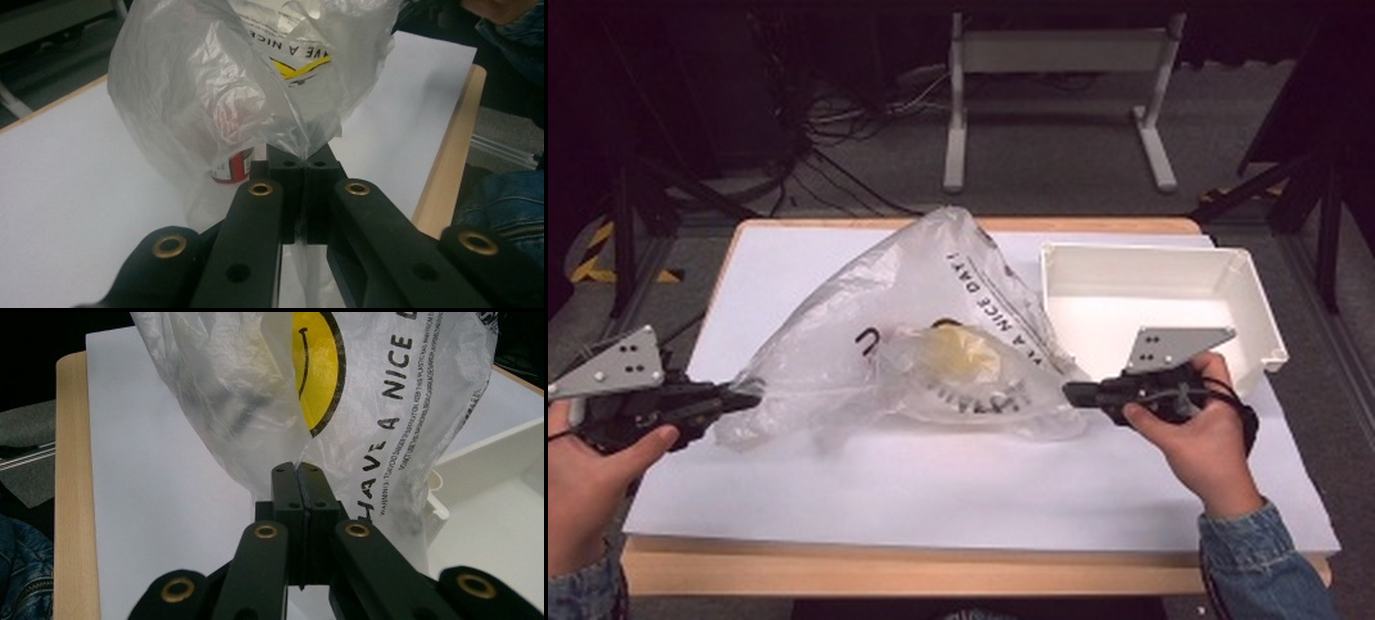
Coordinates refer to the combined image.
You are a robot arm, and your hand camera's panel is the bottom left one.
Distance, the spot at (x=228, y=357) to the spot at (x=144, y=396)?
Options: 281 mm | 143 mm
281 mm
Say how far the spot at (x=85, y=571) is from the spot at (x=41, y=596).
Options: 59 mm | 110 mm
110 mm
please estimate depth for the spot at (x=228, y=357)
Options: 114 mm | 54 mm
114 mm
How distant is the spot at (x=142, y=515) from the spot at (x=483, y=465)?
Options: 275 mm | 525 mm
275 mm
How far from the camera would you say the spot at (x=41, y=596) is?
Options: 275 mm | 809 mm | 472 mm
275 mm
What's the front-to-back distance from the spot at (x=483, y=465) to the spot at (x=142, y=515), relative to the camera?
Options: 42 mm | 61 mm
42 mm
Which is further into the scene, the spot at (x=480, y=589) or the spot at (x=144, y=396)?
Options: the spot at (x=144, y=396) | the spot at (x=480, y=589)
the spot at (x=144, y=396)
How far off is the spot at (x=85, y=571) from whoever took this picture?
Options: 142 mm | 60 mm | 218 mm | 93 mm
218 mm
